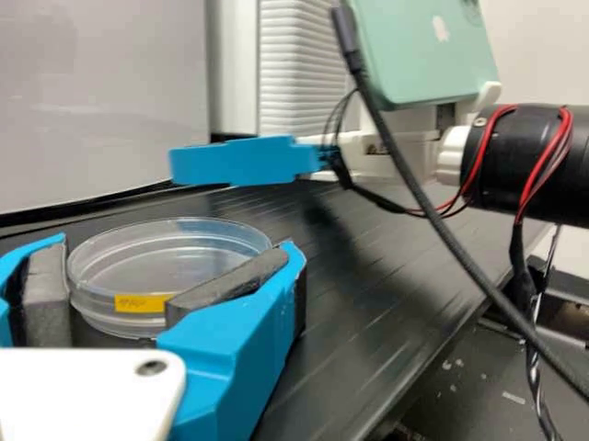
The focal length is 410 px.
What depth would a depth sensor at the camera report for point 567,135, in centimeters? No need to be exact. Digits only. 21
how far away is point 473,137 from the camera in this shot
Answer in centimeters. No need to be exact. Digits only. 24
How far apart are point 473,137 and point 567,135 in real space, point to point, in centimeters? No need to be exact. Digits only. 5
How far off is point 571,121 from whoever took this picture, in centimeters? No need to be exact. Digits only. 21
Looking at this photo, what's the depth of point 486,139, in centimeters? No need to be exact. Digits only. 23
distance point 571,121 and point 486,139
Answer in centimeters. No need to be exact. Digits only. 4
